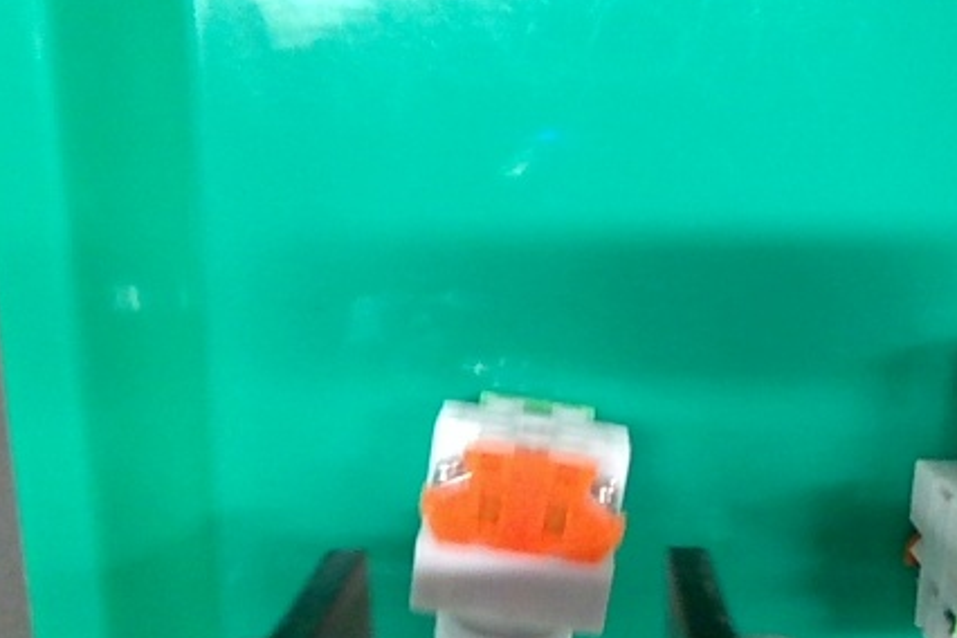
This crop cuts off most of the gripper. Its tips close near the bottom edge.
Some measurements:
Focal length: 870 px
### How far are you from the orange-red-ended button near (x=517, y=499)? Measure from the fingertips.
2.8 cm away.

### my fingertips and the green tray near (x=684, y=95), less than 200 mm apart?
Yes

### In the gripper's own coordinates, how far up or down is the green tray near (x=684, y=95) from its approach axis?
Move 10.1 cm up.

